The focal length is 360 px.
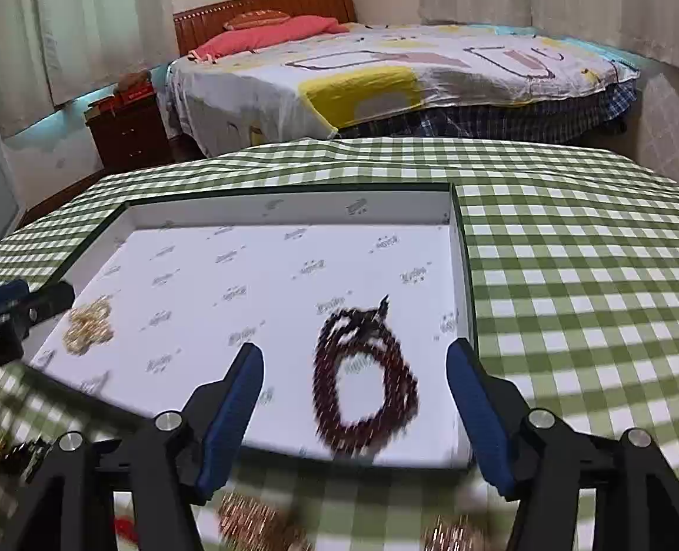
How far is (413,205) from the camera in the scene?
27.9cm

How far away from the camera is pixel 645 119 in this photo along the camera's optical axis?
1.004 metres

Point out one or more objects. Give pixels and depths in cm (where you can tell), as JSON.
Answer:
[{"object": "shallow white box", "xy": [293, 203], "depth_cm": 30.1}, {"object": "dark red bead bracelet", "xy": [363, 386]}]

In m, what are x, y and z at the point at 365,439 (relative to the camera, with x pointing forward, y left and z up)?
(0.154, -0.011, -0.076)

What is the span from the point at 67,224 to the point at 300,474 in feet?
1.596

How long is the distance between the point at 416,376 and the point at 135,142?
2223 millimetres

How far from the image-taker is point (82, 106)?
5.708 ft

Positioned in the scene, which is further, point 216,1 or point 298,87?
point 216,1

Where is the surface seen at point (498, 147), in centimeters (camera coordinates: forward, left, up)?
(44.6, -22.1, 17.7)

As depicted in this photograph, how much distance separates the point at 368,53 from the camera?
73.3cm

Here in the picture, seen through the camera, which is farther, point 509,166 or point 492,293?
point 509,166

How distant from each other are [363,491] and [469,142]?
1.521 ft

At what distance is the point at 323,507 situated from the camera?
137mm

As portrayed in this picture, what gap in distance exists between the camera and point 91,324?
0.231 meters

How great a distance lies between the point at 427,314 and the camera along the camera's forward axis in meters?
0.214

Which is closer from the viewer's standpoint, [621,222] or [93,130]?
[621,222]

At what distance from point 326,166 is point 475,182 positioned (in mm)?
153

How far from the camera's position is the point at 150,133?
1.837 m
